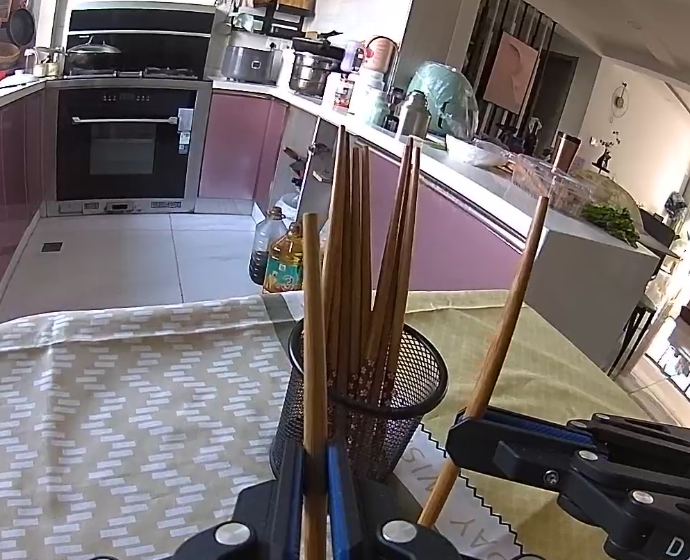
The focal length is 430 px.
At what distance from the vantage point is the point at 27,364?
0.249 meters

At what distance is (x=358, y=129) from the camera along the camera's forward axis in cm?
134.2

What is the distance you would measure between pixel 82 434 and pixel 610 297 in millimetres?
1107

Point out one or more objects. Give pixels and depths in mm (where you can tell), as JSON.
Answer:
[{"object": "patterned tablecloth", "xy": [64, 420], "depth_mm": 228}, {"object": "black mesh cup", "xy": [369, 400]}, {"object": "single chopstick", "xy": [313, 378], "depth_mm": 118}]

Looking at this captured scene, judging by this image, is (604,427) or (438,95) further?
(438,95)

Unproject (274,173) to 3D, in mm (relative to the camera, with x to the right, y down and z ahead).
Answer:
(-361, -571, 2201)

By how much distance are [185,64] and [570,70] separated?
3.739 m

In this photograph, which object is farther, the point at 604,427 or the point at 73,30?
the point at 73,30

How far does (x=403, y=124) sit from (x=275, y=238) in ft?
2.390

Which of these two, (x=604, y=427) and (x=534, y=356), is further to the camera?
(x=534, y=356)

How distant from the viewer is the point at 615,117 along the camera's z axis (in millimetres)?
3903

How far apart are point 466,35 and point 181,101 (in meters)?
2.326

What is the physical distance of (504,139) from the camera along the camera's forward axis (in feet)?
11.491

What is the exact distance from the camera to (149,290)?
1.635 meters

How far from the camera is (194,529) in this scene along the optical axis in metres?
0.197

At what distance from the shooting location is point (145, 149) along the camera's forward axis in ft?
6.782

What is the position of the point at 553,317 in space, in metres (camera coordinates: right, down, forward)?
(0.460, 0.070, 0.861)

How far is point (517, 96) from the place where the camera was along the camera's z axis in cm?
346.1
